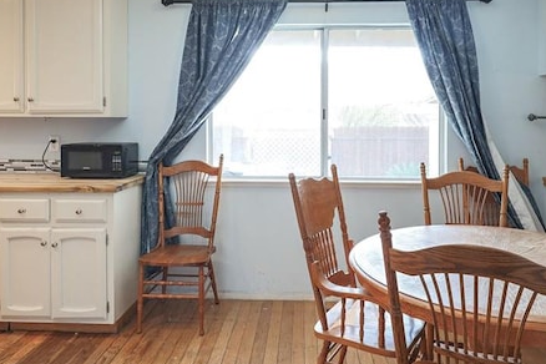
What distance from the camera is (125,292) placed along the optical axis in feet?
9.79

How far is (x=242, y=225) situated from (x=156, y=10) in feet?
5.45

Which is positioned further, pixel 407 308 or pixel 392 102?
pixel 392 102

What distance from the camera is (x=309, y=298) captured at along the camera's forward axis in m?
3.41

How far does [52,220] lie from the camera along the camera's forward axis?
2713mm

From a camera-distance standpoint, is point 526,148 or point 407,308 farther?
point 526,148

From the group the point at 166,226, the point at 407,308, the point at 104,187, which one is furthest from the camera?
the point at 166,226

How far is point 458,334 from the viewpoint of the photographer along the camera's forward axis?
1.37 metres

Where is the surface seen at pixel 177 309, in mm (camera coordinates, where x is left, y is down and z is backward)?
(652, 864, -3221)

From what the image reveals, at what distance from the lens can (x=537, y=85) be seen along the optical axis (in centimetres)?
332

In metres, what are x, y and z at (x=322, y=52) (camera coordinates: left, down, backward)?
(-0.35, -0.92, -3.33)

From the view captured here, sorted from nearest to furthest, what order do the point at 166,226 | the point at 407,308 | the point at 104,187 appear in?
the point at 407,308 < the point at 104,187 < the point at 166,226

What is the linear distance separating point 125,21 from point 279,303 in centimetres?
227

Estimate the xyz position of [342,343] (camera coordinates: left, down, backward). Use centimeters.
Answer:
(-26, 60, -183)

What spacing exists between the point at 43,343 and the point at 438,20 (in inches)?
126

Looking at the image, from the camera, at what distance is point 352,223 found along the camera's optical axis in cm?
338

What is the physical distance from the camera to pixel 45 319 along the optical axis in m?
2.79

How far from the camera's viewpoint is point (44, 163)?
10.8 feet

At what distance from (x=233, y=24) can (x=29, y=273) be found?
2064 mm

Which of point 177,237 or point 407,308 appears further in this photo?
point 177,237

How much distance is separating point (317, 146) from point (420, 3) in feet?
3.93

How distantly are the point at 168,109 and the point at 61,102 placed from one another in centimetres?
72

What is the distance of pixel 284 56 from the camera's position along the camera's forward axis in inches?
132
